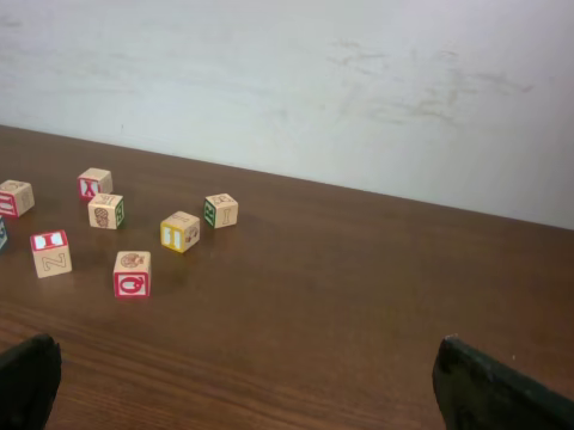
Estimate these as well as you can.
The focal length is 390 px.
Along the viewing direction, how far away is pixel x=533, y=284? 18.8 inches
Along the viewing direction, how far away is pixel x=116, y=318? 12.4 inches
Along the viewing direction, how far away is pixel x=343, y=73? 22.1 inches
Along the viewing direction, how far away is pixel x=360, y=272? 17.2 inches
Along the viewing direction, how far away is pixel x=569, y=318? 16.9 inches
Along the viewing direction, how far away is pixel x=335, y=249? 18.5 inches
